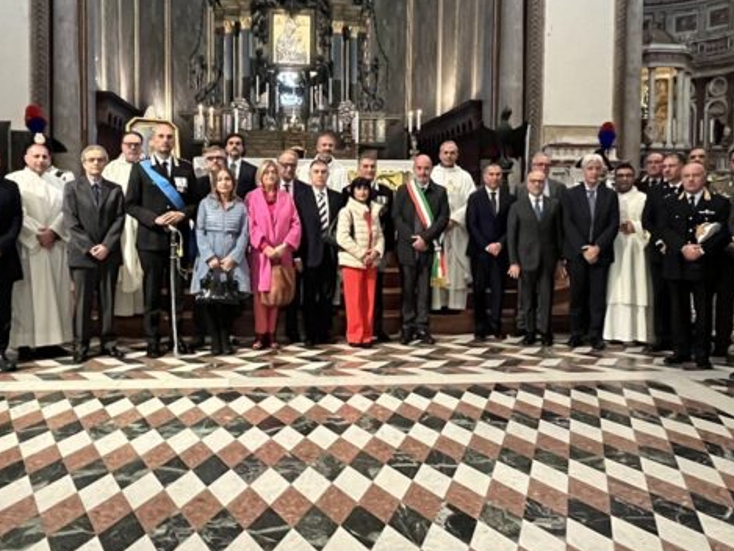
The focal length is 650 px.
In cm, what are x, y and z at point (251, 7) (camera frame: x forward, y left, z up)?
(1613, 296, 686)

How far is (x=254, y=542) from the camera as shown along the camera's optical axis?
264cm

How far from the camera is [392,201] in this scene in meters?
6.43

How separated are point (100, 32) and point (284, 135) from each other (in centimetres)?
435

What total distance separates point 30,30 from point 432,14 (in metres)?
10.4

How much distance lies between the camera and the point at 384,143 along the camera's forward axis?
647 inches

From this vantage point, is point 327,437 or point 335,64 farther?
point 335,64

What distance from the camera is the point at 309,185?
6.07 m

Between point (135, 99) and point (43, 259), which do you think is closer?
point (43, 259)

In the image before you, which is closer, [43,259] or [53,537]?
[53,537]

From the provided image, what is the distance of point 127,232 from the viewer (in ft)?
19.2

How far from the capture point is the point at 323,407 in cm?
429

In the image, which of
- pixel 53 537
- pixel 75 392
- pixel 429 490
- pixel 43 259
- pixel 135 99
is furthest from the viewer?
pixel 135 99

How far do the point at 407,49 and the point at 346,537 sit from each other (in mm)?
17356

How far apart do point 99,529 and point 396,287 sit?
4861mm

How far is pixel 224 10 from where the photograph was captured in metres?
16.1

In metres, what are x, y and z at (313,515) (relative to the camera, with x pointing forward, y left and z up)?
(2.85, 0.23, -1.03)

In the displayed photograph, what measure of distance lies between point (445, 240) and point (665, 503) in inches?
152

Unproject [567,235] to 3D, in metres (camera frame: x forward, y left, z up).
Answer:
(6.21, -1.91, 0.39)

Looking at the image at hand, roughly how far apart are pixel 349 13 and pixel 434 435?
575 inches

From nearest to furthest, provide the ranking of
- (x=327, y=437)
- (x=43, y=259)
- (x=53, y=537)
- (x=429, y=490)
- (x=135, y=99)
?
1. (x=53, y=537)
2. (x=429, y=490)
3. (x=327, y=437)
4. (x=43, y=259)
5. (x=135, y=99)

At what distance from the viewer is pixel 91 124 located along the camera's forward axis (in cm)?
1103

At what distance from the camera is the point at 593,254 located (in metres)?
6.00
